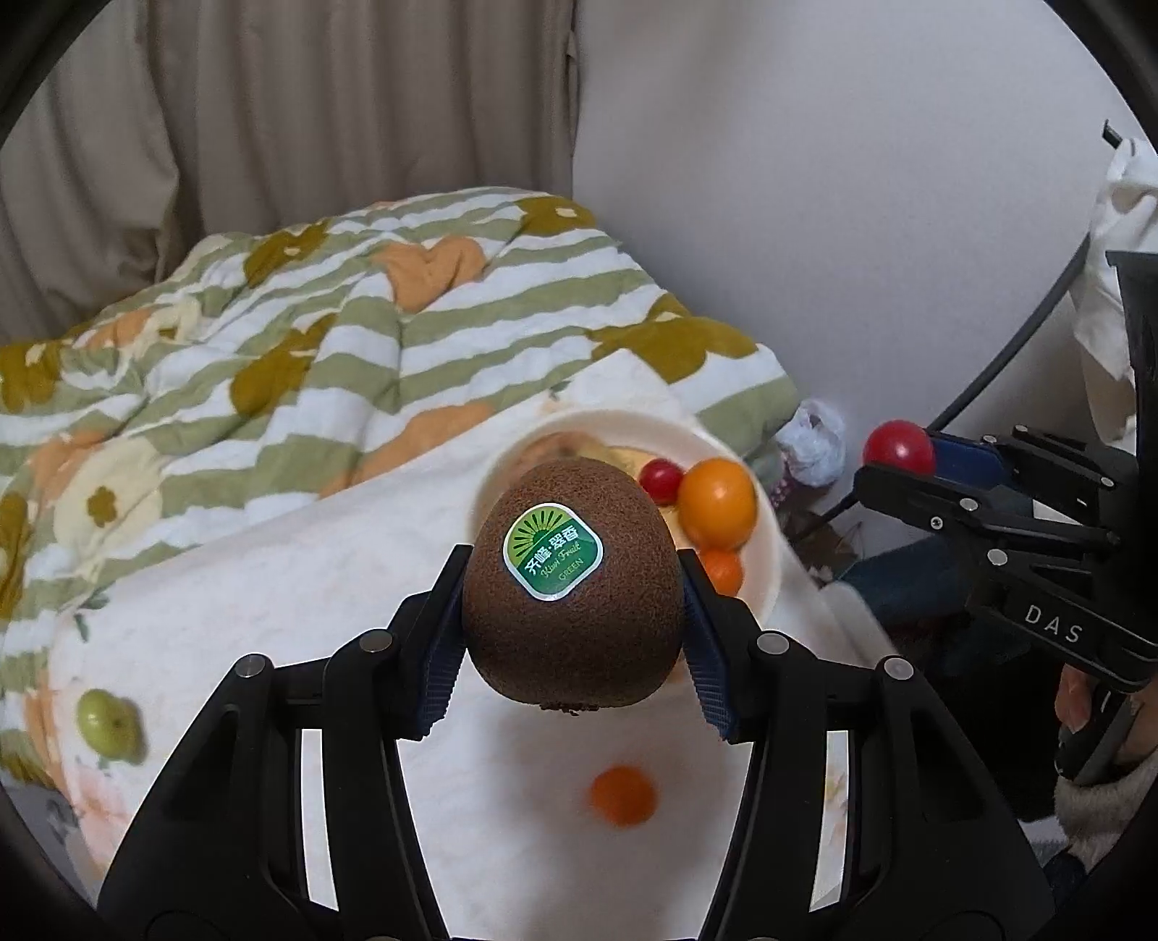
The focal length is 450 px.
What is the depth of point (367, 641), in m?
0.071
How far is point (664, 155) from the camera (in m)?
0.833
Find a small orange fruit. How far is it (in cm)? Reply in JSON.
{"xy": [622, 795], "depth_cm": 17.0}
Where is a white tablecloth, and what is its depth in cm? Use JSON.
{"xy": [290, 601], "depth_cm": 23.7}
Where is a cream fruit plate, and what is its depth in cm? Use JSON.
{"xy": [766, 558], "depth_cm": 26.1}
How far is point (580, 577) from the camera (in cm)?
8.2
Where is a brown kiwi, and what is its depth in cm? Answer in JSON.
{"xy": [571, 586], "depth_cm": 8.1}
